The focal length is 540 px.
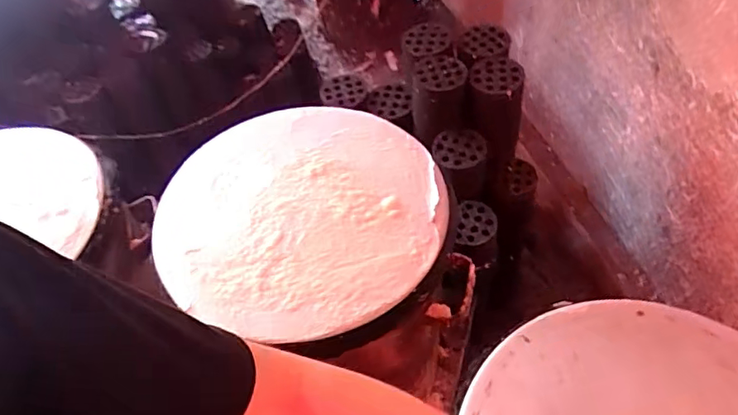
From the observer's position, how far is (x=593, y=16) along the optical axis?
141.7 cm

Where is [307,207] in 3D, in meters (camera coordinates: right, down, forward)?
(-0.080, 0.001, 0.699)

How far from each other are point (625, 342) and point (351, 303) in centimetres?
29.8

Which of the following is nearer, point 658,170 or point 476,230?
point 476,230

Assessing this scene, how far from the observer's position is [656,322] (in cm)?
58.6

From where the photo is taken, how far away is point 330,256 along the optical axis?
2.135ft

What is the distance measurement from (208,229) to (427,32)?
0.667 m

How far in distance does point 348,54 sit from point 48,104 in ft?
4.299

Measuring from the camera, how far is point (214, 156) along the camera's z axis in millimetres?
788

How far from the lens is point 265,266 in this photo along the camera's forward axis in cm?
64.4

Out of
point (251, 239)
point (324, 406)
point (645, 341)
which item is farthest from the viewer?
point (251, 239)

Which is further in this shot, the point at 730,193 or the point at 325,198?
the point at 730,193

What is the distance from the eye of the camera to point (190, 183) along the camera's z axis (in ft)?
2.491

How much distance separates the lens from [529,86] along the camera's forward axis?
1.750m

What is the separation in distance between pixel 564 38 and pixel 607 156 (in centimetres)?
36.0

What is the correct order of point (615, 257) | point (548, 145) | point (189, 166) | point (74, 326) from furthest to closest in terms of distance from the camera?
point (548, 145) → point (615, 257) → point (189, 166) → point (74, 326)

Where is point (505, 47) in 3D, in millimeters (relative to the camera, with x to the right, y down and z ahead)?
(279, -328, 1107)

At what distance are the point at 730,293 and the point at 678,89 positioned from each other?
0.445m

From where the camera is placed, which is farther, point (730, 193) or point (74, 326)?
point (730, 193)

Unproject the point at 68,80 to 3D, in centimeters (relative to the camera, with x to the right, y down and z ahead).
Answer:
(-77.2, -32.6, 138.8)

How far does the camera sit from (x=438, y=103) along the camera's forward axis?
3.467 ft

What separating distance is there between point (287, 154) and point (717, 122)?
848 millimetres

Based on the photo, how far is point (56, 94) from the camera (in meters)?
1.446
